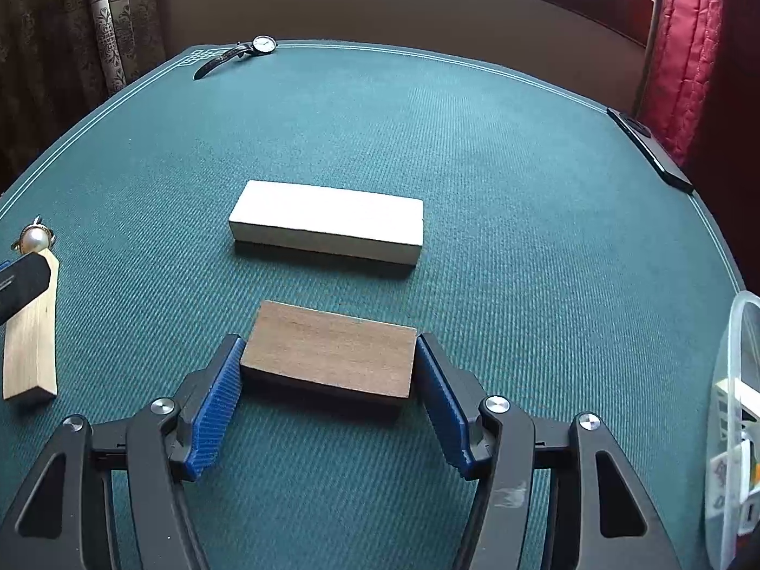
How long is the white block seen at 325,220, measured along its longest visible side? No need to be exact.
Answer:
4 in
